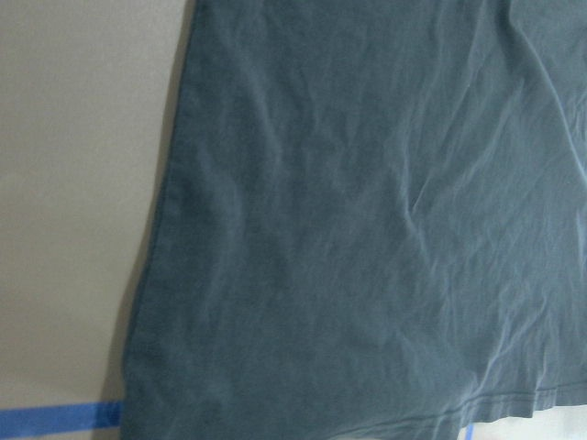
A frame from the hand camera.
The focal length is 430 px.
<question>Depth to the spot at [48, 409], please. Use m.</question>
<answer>about 0.141 m</answer>
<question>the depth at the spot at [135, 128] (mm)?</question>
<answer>about 151 mm</answer>
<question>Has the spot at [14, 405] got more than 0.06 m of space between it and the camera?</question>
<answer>yes</answer>
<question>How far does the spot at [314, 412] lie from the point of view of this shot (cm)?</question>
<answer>about 21.4 cm</answer>
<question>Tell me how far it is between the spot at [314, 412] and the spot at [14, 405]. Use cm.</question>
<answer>about 13.2 cm</answer>
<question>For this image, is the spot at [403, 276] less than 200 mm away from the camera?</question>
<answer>no</answer>
